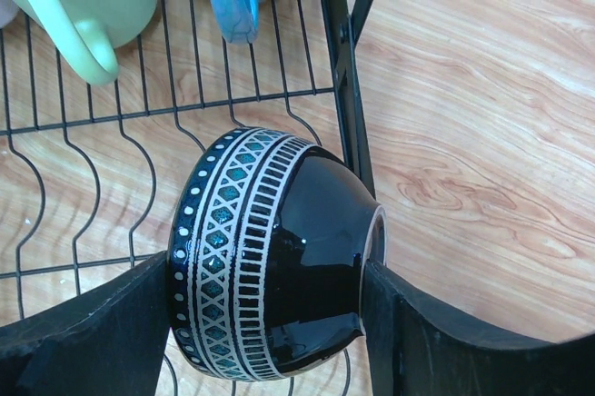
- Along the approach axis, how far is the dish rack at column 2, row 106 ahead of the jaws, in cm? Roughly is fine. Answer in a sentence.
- Moving straight along its axis, the tool tip reaches the level of the dish rack at column 2, row 106 after 15 cm.
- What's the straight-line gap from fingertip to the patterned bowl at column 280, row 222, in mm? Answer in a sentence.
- From the end effector fingertips to the patterned bowl at column 280, row 222 it is 29 mm.
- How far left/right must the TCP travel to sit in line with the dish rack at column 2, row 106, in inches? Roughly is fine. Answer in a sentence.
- Centering the tool tip on the dish rack at column 2, row 106 calls for a sideways translation of 7 in to the left.
